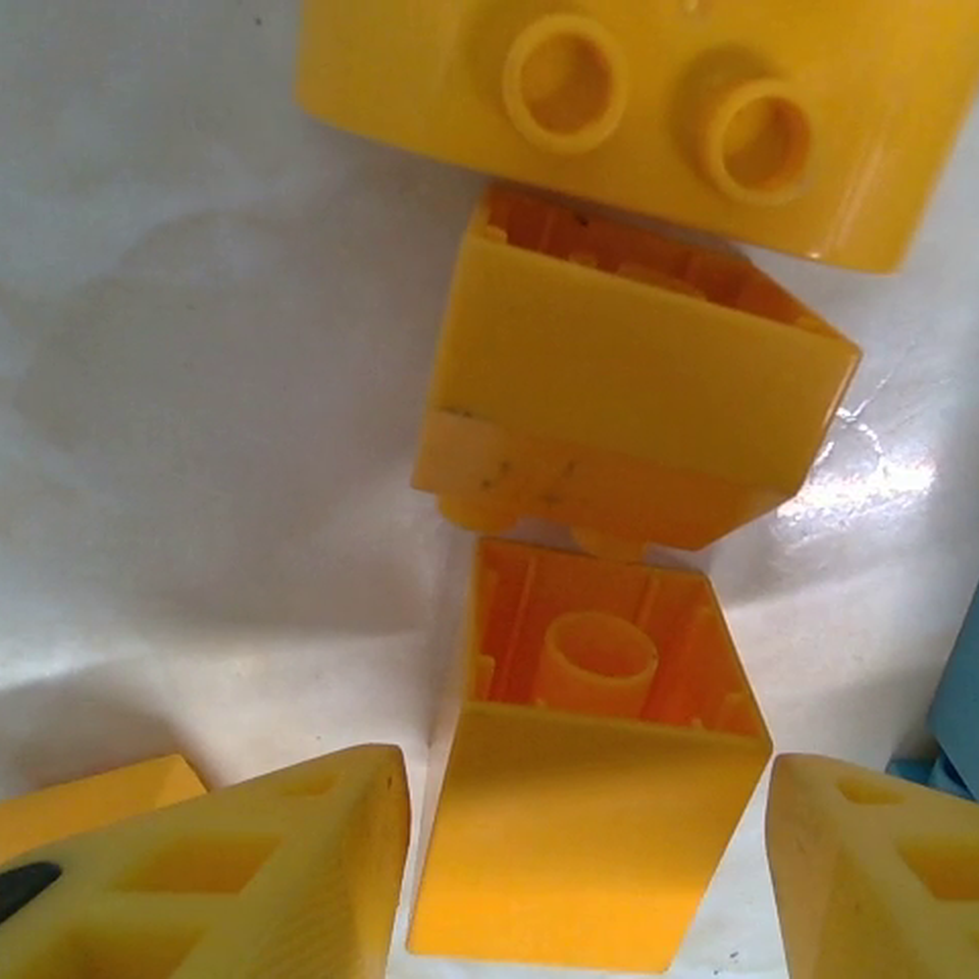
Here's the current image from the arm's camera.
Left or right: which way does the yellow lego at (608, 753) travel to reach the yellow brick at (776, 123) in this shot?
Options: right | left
right
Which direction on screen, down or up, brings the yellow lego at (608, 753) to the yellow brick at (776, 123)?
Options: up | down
up
